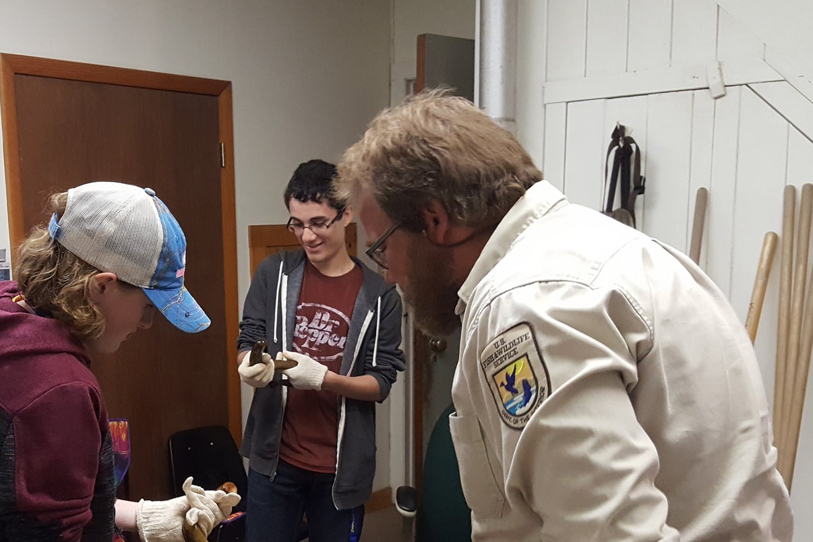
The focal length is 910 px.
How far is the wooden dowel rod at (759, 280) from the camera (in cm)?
245.9
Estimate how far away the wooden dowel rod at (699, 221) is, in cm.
259.4
